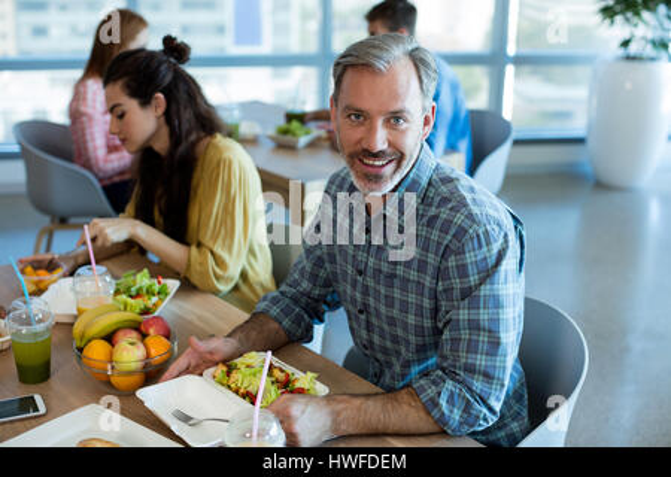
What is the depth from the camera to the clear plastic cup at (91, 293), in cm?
163.9
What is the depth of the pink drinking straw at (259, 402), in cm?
109.5
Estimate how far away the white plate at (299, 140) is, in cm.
335.4
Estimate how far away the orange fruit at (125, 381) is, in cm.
134.4
